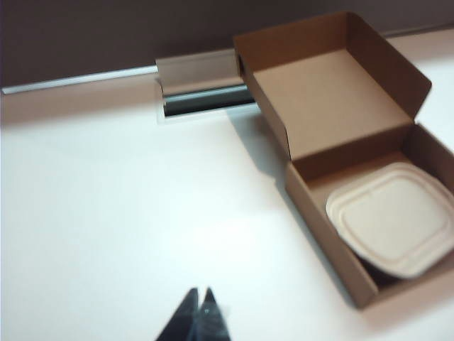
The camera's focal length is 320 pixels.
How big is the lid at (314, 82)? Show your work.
Actual span ~ 22.4 cm
Opposite edges: (256, 100), (402, 56)
Span in pixels = sqrt((402 - 256)**2 + (100 - 56)**2) = 152 px
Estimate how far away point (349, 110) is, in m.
0.495
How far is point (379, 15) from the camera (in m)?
0.653
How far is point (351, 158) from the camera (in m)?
0.477
